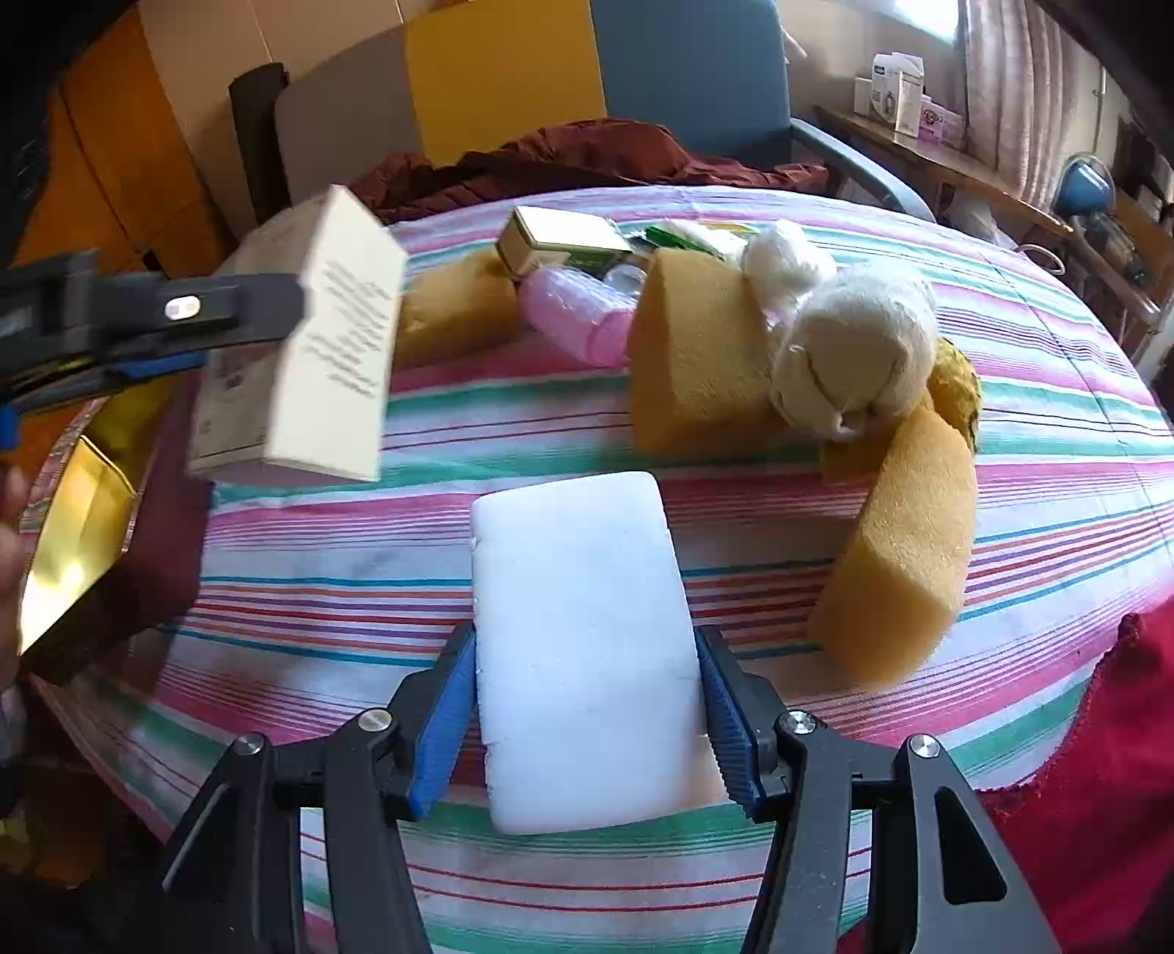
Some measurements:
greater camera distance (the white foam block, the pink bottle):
the pink bottle
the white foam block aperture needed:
5.5 centimetres
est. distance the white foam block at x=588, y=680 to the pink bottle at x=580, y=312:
15.8 centimetres
